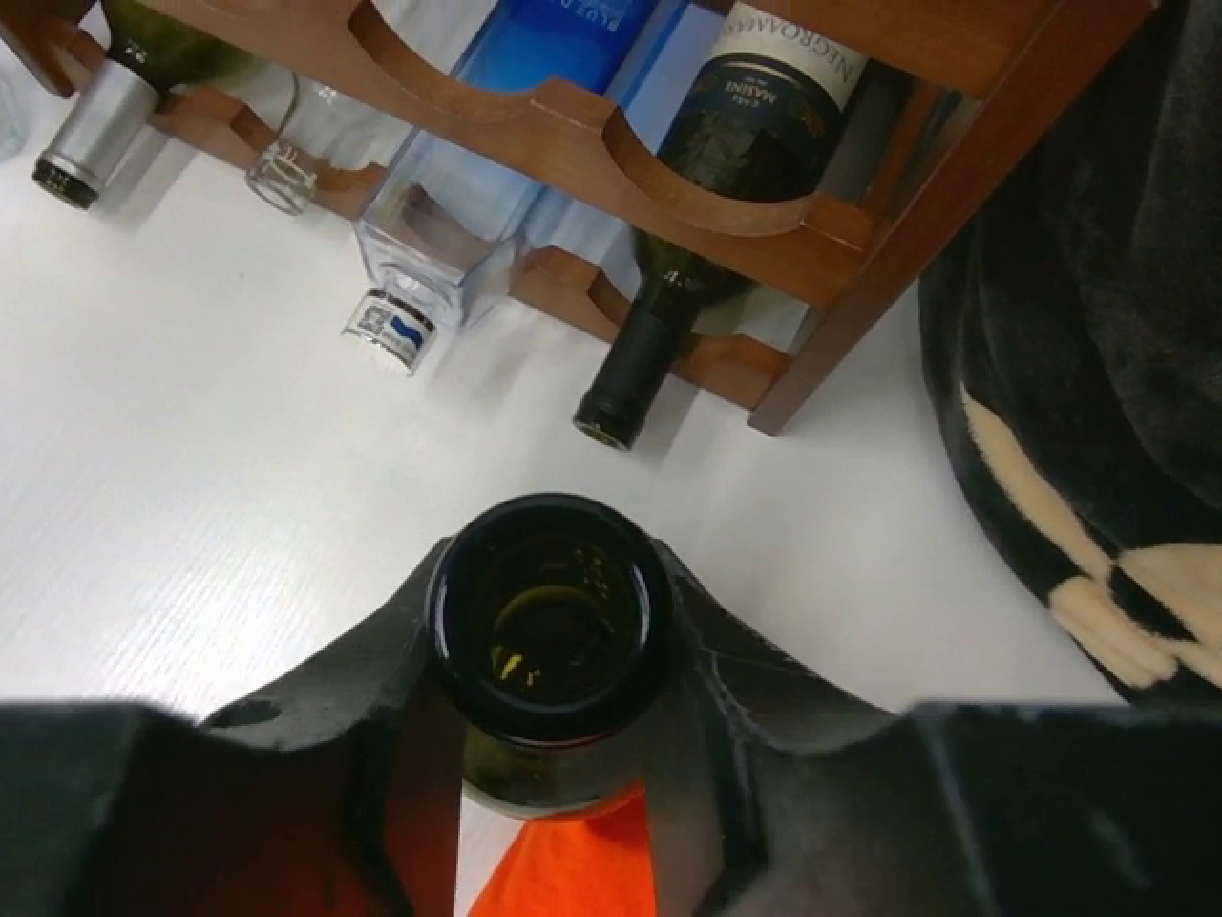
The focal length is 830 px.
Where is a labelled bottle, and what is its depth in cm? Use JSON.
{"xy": [571, 553], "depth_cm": 11.5}
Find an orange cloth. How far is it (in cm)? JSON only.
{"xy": [577, 864], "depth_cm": 29.2}
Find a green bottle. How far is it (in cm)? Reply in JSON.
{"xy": [167, 56], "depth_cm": 39.5}
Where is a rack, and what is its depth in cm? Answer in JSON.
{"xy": [1011, 52], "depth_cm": 17.2}
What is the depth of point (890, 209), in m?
0.255
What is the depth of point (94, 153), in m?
0.389
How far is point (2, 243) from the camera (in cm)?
41.8
